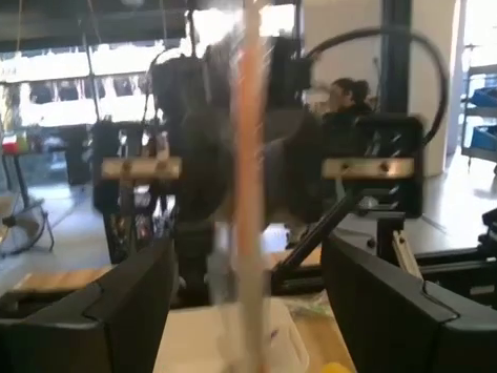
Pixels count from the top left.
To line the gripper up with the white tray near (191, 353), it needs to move 0.053 metres left.
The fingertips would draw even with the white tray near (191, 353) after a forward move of 0.260 metres.
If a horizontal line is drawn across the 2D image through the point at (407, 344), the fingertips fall above it.
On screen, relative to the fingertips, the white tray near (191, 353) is lower.
